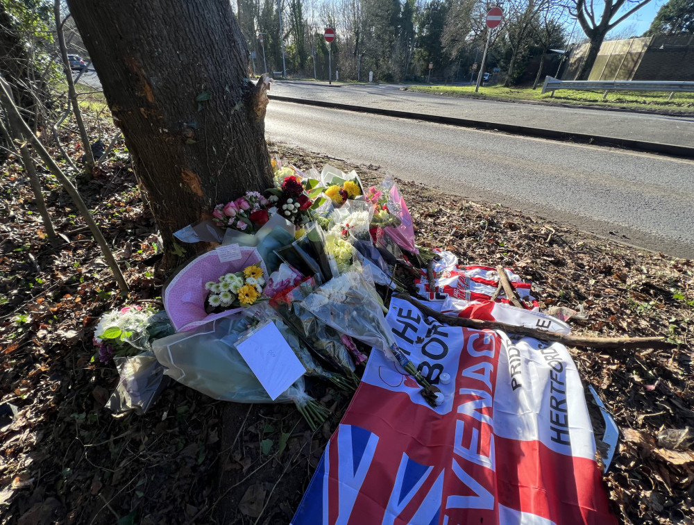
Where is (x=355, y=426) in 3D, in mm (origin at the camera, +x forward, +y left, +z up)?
(1726, -47, -895)

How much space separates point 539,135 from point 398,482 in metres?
8.51

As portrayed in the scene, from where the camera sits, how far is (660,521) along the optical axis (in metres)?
1.45

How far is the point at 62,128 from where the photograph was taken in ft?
19.2

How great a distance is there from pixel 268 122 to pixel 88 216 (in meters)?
7.71

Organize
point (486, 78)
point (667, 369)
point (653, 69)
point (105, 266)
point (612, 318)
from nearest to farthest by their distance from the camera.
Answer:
point (667, 369) < point (612, 318) < point (105, 266) < point (653, 69) < point (486, 78)

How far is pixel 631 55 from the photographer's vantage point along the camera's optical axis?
1877 cm

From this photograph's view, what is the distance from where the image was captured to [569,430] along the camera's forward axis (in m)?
1.75

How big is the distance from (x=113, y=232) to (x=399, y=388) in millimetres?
3556

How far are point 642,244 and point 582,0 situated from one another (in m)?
22.5

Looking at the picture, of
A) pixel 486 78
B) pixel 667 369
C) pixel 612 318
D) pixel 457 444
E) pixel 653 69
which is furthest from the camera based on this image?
pixel 486 78

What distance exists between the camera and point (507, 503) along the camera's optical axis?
4.99 ft

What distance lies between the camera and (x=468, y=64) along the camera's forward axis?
32.8 metres

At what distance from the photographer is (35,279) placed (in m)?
2.98

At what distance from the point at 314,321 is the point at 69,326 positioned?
2.02 meters

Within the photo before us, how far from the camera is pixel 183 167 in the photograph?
2086mm

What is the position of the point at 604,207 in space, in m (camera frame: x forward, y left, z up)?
(4.29, -3.49, 0.74)

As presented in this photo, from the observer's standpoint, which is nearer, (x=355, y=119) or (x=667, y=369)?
(x=667, y=369)

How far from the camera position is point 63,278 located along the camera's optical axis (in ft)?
9.71

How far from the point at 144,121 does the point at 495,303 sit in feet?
9.04

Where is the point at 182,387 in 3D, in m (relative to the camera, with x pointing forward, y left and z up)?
(2.01, 1.05, -0.79)

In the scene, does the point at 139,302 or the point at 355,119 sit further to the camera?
the point at 355,119

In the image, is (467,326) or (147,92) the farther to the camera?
(467,326)
